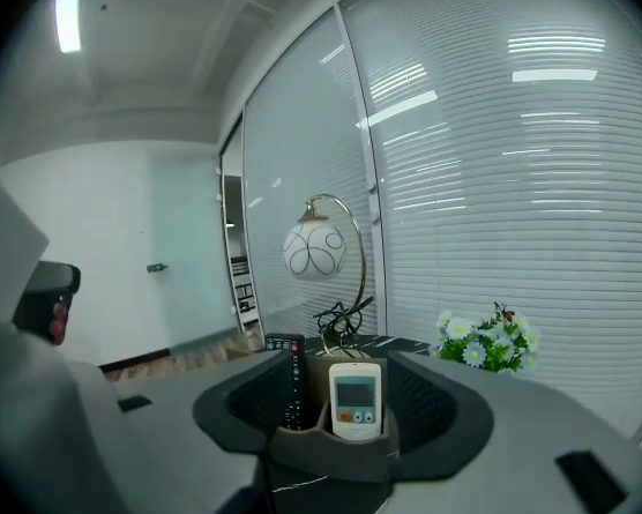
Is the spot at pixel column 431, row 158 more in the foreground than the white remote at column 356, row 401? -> No
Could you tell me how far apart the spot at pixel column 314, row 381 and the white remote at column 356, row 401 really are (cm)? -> About 6.1 centimetres, straight-line.
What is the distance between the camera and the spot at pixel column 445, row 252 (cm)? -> Maybe 37.9 centimetres.
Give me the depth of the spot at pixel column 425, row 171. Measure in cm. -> Looks like 39.0 centimetres.
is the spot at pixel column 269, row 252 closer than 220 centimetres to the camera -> Yes
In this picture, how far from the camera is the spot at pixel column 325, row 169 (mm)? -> Around 659 millimetres.
